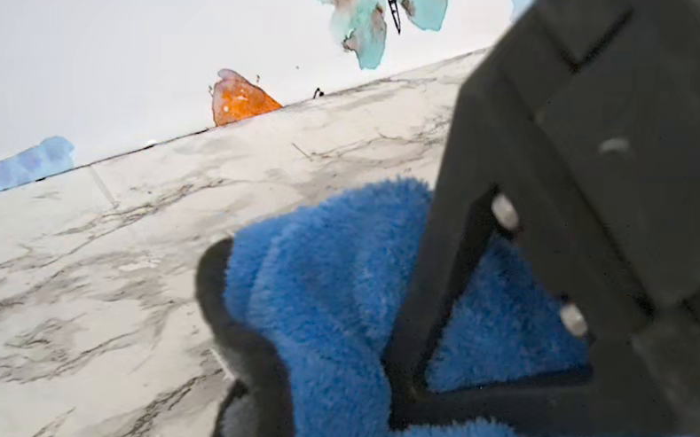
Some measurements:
depth separation point (x=509, y=76) to point (x=280, y=89) = 47.0 cm.
farther from lens, point (x=585, y=211) or point (x=232, y=322) = Point (x=232, y=322).
point (x=216, y=44) depth from viewpoint = 52.3 cm.
